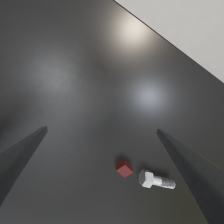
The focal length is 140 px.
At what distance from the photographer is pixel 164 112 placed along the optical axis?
0.257 meters

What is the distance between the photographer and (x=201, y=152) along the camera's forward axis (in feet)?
1.000

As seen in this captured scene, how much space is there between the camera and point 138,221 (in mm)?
403

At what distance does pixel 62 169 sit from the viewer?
298mm

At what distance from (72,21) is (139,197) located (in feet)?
1.329

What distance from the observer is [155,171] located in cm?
32.0

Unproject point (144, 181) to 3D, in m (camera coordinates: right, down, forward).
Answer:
(0.067, 0.144, 0.288)

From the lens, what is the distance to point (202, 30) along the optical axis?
1.049 meters

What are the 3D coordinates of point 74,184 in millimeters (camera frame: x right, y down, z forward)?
(-91, 175, 321)

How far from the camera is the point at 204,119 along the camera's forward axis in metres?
0.271

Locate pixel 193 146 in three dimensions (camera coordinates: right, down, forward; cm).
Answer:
(16.7, 7.1, 29.6)

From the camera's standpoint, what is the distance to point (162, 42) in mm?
207

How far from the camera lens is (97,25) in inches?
7.47

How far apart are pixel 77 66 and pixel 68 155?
0.184 m

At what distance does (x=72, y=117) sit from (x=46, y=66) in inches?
3.73

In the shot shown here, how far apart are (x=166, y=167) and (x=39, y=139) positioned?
0.965ft

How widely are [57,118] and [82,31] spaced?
0.493 feet

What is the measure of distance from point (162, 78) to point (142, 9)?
98.6 centimetres
